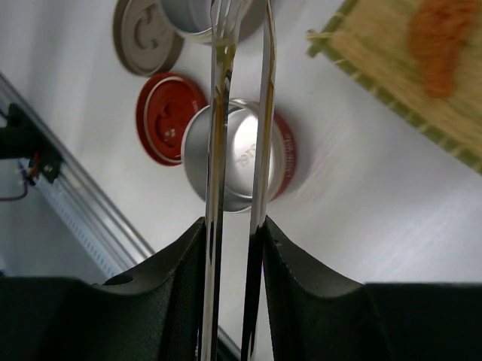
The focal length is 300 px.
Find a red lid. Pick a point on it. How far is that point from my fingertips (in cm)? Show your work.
Where the fingertips would meet: at (233, 223), depth ≈ 14.9 cm
Red lid: at (162, 116), depth ≈ 39.1 cm
Ahead = object depth - fingertip depth = 39.1 - 14.9 = 24.2 cm
Right of the fingertips ≈ -10.0 cm
Down from the fingertips ≈ -10.9 cm
Distance = sqrt(ahead^2 + right^2 + down^2) = sqrt(24.2^2 + (-10.0)^2 + (-10.9)^2) = 28.4 cm
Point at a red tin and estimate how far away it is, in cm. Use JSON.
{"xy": [237, 154], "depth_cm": 33.3}
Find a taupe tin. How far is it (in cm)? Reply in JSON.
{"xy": [204, 15], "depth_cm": 33.1}
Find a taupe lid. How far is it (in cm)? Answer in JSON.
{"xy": [144, 34], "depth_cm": 38.4}
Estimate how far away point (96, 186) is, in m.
0.513
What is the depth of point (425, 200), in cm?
25.0
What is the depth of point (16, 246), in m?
0.743
